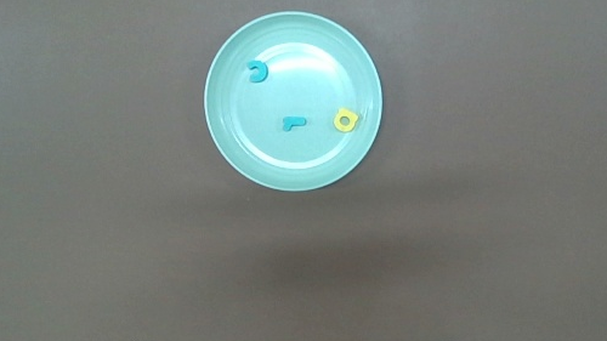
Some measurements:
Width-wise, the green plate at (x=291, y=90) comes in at 19.7 cm.
